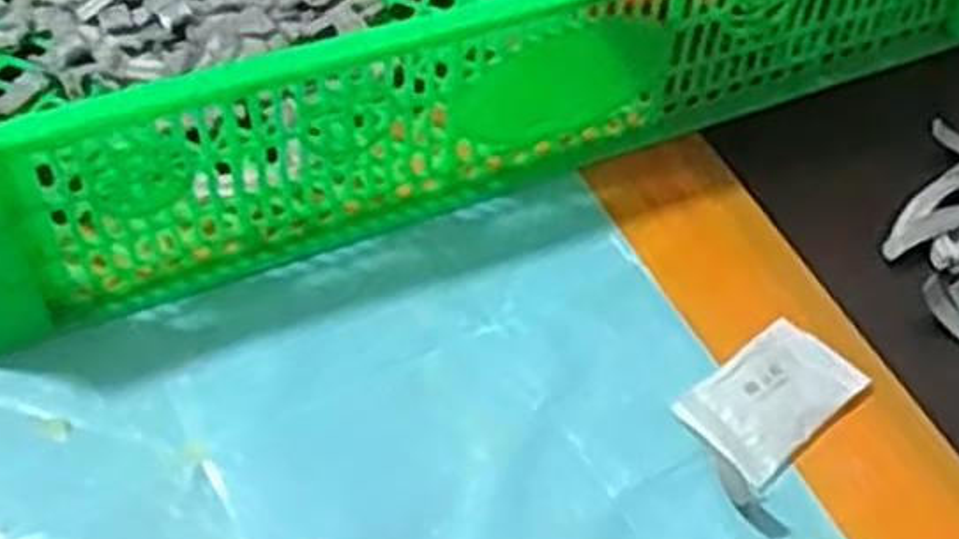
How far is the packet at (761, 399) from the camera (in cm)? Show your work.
Opposite edges: (722, 477), (844, 357)
True size ≈ 5.9 cm
Size in pixels = √((844 - 722)² + (477 - 357)²) = 171 px
Focal length ≈ 1350 px
Distance = focal length · true size / size in pixels = 1350 · 5.9 / 171 = 46.6 cm
